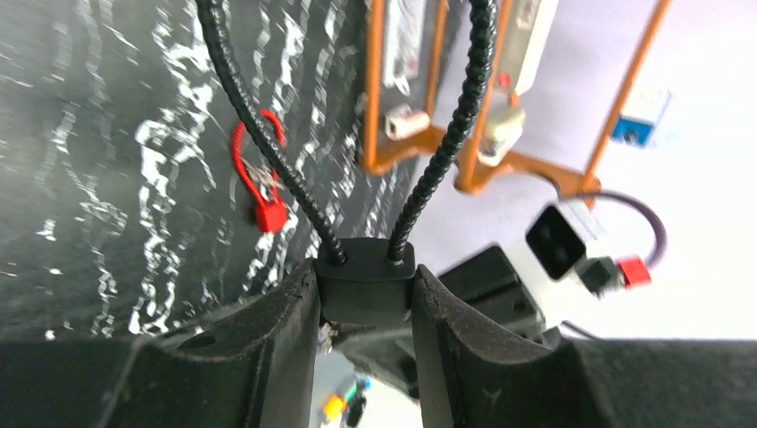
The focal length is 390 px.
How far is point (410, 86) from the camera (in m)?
0.57
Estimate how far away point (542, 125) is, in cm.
69.0
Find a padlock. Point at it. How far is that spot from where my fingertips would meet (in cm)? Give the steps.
Where the fingertips would meet: at (365, 263), depth ≈ 14.9 cm
Padlock: at (271, 218), depth ≈ 43.5 cm
Ahead = object depth − fingertip depth = 43.5 − 14.9 = 28.6 cm
Right of the fingertips ≈ -11.0 cm
Down from the fingertips ≈ -1.7 cm
Distance = √(ahead² + right² + down²) = √(28.6² + (-11.0)² + (-1.7)²) = 30.7 cm
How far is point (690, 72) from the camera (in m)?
0.57
